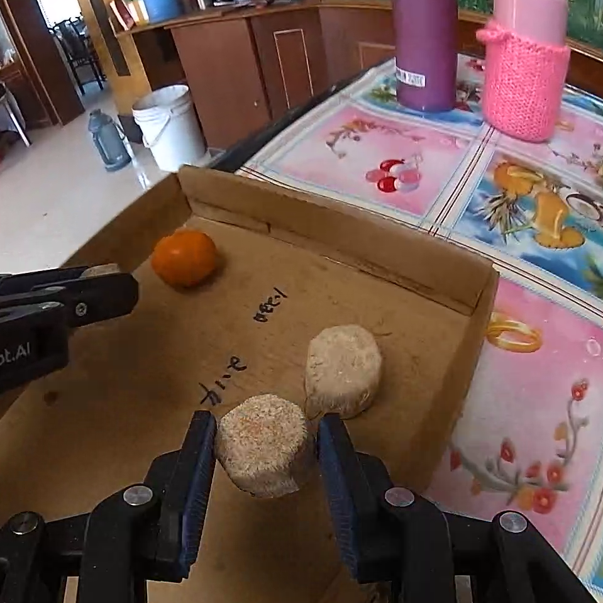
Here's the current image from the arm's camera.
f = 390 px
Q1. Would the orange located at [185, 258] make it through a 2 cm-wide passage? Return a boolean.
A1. False

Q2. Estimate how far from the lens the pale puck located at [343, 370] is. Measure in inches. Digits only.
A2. 5.5

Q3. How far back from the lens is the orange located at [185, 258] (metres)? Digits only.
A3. 0.198

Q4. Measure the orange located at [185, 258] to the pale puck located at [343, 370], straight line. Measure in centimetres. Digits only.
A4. 10.5

